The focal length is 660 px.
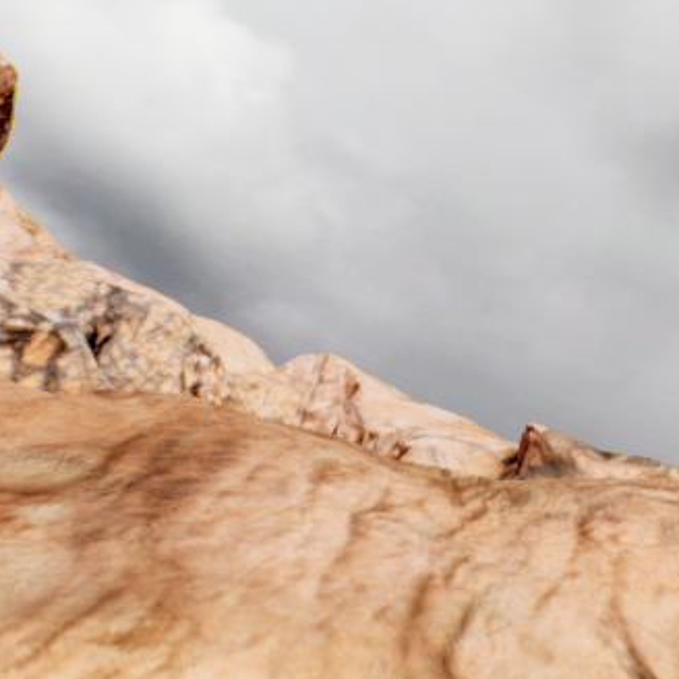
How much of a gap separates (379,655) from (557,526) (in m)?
3.45

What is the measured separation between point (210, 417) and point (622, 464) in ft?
109

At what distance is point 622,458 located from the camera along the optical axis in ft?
119

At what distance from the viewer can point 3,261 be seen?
36.7 meters

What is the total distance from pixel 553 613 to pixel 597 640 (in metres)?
0.39

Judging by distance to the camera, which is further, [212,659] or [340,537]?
[340,537]

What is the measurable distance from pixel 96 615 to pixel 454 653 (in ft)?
7.78

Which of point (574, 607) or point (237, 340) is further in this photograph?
point (237, 340)

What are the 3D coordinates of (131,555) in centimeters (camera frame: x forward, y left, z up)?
(474, 124, -134)

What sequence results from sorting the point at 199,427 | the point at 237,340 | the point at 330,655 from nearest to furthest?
the point at 330,655 → the point at 199,427 → the point at 237,340

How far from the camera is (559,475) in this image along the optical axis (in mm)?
35495

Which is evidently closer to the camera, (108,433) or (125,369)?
(108,433)

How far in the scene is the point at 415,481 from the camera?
27.9 feet

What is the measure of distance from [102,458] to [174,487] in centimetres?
91

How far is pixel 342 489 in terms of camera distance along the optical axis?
668cm

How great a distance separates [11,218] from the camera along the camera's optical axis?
39617 millimetres

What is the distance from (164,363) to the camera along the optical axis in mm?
38696

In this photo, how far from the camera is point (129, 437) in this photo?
6.90 metres

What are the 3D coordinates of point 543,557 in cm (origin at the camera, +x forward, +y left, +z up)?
(624, -196, -203)

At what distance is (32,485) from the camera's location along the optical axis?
19.4 feet

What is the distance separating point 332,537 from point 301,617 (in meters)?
1.30

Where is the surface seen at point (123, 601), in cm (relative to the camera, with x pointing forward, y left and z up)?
(418, 113, -142)

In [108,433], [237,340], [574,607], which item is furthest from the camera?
[237,340]
